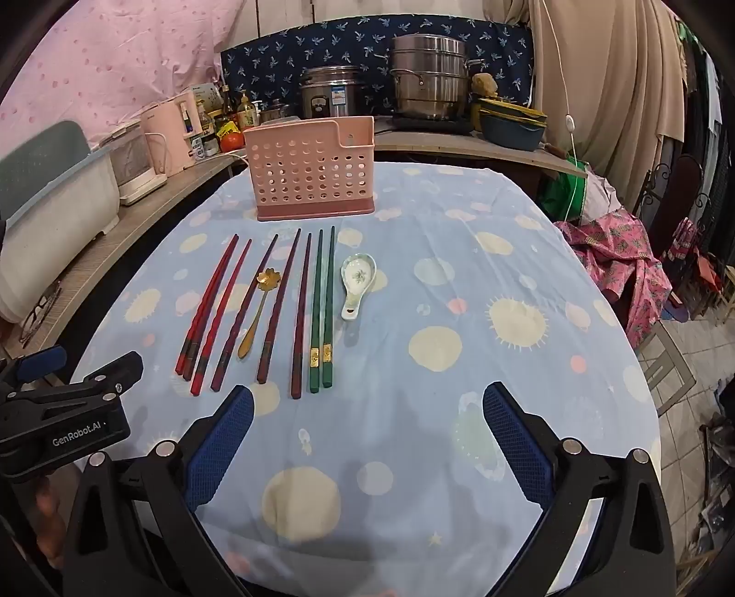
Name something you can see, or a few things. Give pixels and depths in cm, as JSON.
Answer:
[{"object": "blue patterned cloth", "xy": [460, 322], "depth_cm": 26.0}, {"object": "gold flower-shaped spoon", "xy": [257, 308], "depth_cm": 28.2}, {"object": "pink perforated utensil holder", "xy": [313, 168], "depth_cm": 36.0}, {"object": "white ceramic spoon", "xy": [356, 280], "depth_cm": 30.4}]

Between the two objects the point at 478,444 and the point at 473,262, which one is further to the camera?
the point at 473,262

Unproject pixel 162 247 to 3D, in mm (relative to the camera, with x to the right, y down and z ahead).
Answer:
(-359, -107, 390)

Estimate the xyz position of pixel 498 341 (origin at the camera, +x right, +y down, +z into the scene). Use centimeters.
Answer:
(11.8, 3.0, 24.2)

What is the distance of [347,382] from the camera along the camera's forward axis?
22.0 cm

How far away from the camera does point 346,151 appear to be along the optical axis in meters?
0.35

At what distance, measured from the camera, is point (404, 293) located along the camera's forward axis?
28.9 centimetres

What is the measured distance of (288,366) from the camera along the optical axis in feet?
0.76

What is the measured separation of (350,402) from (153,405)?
0.612 ft

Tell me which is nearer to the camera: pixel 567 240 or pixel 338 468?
pixel 338 468

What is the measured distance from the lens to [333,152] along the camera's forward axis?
0.35 metres

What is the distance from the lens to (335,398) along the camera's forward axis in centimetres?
21.1

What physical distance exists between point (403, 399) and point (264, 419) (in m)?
0.11

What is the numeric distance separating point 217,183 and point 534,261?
762mm

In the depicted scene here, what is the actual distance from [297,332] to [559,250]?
0.37 meters

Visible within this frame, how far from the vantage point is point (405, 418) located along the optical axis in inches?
7.76

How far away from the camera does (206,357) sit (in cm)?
23.6

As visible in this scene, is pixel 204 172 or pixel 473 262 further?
pixel 204 172
